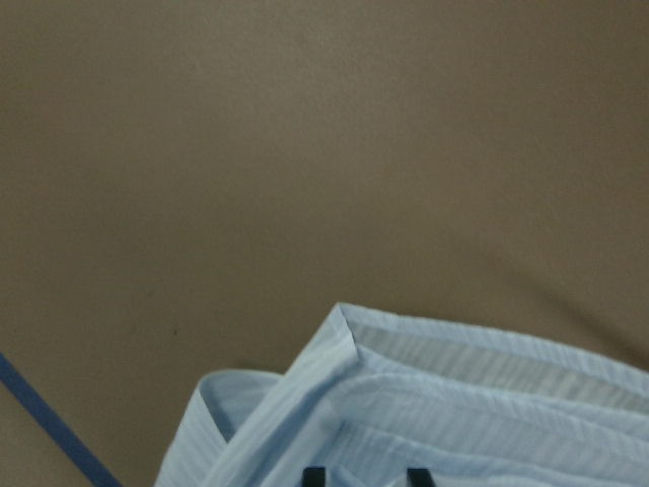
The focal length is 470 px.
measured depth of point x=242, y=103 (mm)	214
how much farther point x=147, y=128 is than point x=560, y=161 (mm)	45
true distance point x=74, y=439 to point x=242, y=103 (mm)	174
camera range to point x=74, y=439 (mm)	218
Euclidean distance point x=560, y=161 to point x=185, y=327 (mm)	169
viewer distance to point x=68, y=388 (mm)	220
